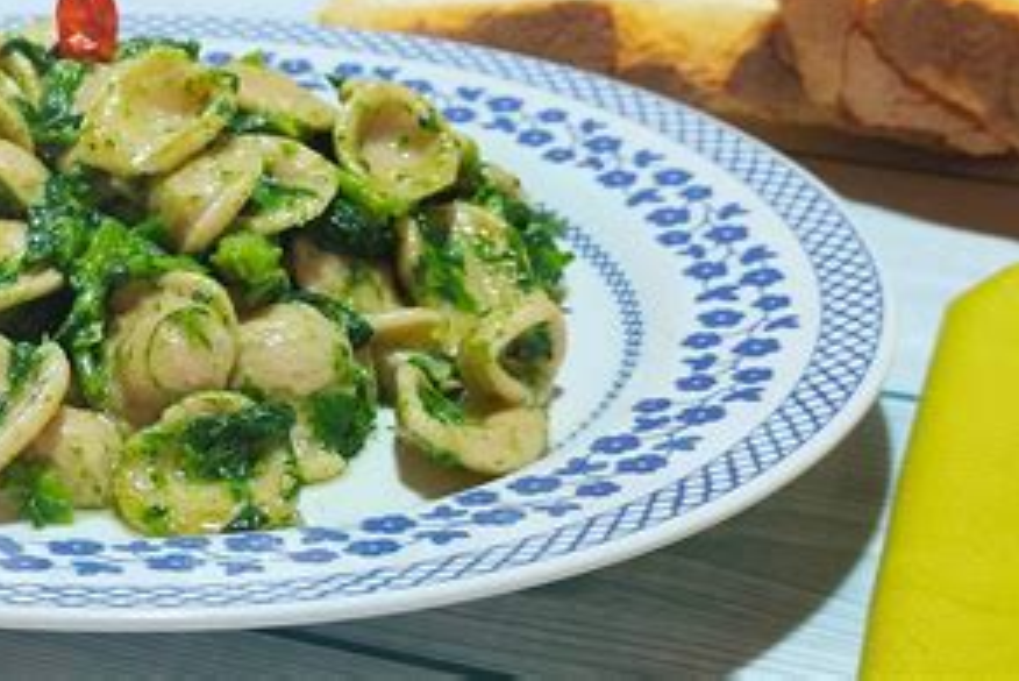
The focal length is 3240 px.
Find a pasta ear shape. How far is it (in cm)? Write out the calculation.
Pixel: (396, 141)
Endpoints: (347, 96), (448, 186)
Size in the image = sqrt((448 - 347)**2 + (186 - 96)**2) = 135 px
Real size ~ 2.5 cm
Depth = focal length * real size / size in the image = 3240 * 2.5 / 135 = 60.0 cm
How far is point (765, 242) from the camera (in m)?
0.592
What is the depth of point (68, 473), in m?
0.525
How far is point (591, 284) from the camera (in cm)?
60.4
